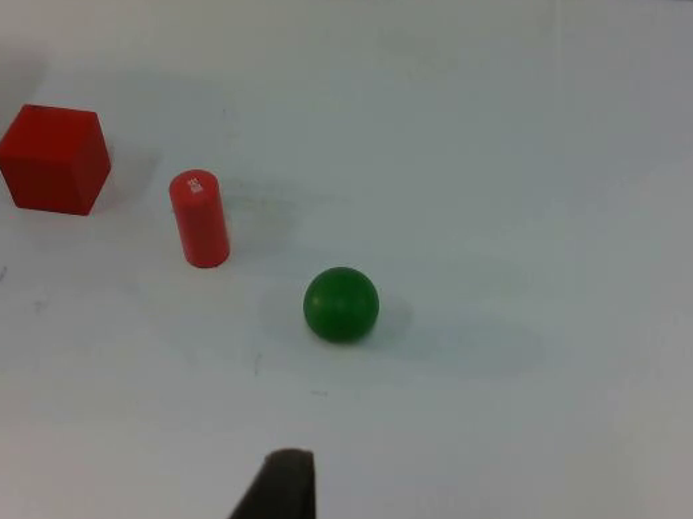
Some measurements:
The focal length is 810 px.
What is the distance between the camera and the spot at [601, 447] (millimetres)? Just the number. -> 428
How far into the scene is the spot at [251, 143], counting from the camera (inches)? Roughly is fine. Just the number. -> 23
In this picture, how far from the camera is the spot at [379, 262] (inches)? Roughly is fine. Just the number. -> 20
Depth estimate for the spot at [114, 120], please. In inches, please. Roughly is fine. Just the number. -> 24
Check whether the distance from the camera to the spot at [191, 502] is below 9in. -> No.
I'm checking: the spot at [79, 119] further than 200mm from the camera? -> Yes.
